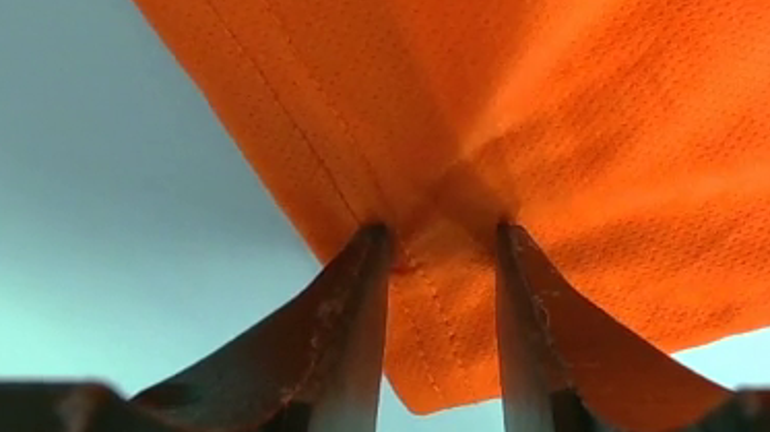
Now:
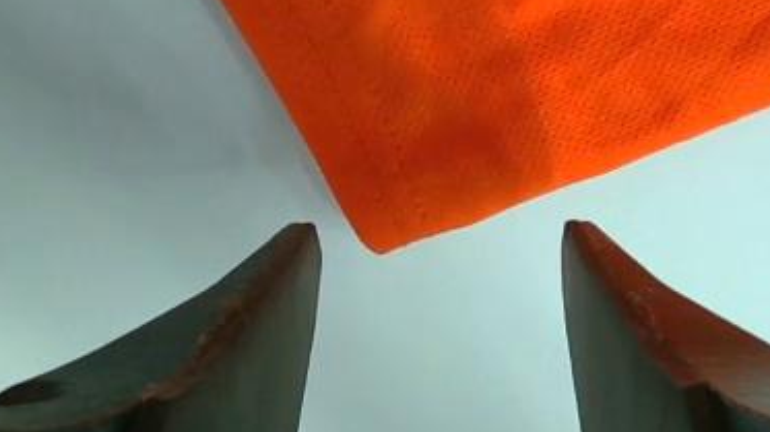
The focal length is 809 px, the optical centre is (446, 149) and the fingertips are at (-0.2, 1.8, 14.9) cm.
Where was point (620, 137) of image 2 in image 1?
[675, 331]
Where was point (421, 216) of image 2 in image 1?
[468, 387]
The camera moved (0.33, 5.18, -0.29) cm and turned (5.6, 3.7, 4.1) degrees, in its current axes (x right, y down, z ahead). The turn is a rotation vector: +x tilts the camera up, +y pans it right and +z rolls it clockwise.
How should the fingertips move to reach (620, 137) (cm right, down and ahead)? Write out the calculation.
In image 1: (675, 331)
Lens distortion: small
Corrected for the turn = (675, 331) rotated by (-5.6, -3.7, -4.1) degrees = (640, 397)
Shift in y = 397 - 137 = 260 px
Pixels from centre = 397 - 149 = 248 px
Depth = (focal length × move down - pixels from centre × move ahead) / shift = (809 × 5.18 - 248 × (-0.29)) / 260 = (4190.62 - (-71.92)) / 260 = 4262.54 / 260 = 16.4 cm
Right of the camera = (x - centre x) × depth / focal length = (620 - 446) × 16.4 / 809 = 3.5 cm
Down from the camera = (y - centre y) × depth / focal length = (137 - 149) × 16.4 / 809 = -0.2 cm
From the fingertips = (right, down, depth) - fingertips = (3.5, -0.2, 16.4) - (-0.2, 1.8, 14.9) = (3.7, -2.0, 1.5) cm
Between the fingers? no
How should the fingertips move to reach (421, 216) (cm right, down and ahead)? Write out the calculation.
In image 1: (468, 387)
Lens distortion: small
Corrected for the turn = (468, 387) rotated by (-5.6, -3.7, -4.1) degrees = (436, 475)
Shift in y = 475 - 216 = 259 px
Pixels from centre = 475 - 149 = 326 px
Depth = (focal length × move down - pixels from centre × move ahead) / shift = (809 × 5.18 - 326 × (-0.29)) / 259 = (4190.62 - (-94.54)) / 259 = 4285.16 / 259 = 16.5 cm
Right of the camera = (x - centre x) × depth / focal length = (421 - 446) × 16.5 / 809 = -0.5 cm
Down from the camera = (y - centre y) × depth / focal length = (216 - 149) × 16.5 / 809 = 1.4 cm
From the fingertips = (right, down, depth) - fingertips = (-0.5, 1.4, 16.5) - (-0.2, 1.8, 14.9) = (-0.3, -0.4, 1.6) cm
Between the fingers? maybe
